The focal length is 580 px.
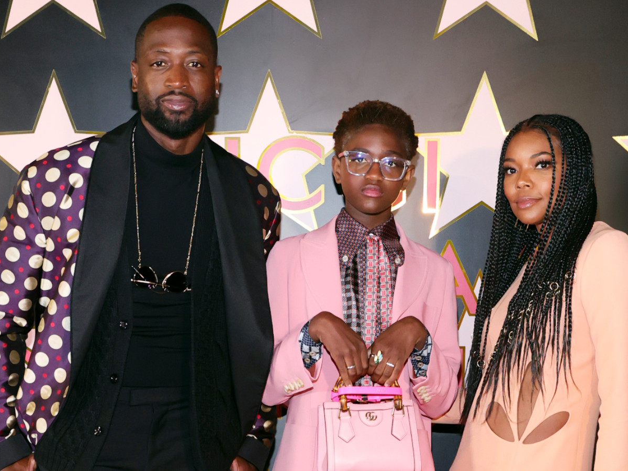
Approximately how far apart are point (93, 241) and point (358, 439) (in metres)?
1.15

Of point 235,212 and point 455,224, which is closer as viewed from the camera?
point 235,212

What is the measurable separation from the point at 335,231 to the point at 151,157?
31.0 inches

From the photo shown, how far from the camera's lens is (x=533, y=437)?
1.88 meters

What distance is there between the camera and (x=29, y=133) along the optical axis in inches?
120

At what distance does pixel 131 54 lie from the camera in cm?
307

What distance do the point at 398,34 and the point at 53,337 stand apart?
218cm

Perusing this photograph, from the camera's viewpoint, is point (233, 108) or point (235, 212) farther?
point (233, 108)

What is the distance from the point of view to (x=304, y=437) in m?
2.18

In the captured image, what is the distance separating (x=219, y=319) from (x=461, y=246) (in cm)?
141

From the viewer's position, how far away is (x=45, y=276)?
2099 millimetres

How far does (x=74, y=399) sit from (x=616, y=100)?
2.89 metres

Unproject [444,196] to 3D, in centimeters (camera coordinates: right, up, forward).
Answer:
(69, 21, 304)

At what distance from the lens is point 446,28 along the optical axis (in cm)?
301

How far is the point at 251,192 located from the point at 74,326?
0.88m

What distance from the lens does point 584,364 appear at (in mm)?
1886

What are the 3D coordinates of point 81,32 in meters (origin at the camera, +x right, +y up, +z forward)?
(-1.22, 1.07, 3.06)

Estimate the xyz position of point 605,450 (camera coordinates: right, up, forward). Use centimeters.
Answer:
(88, -65, 172)

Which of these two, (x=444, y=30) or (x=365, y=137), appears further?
(x=444, y=30)

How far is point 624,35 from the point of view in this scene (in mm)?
2968

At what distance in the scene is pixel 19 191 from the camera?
210cm
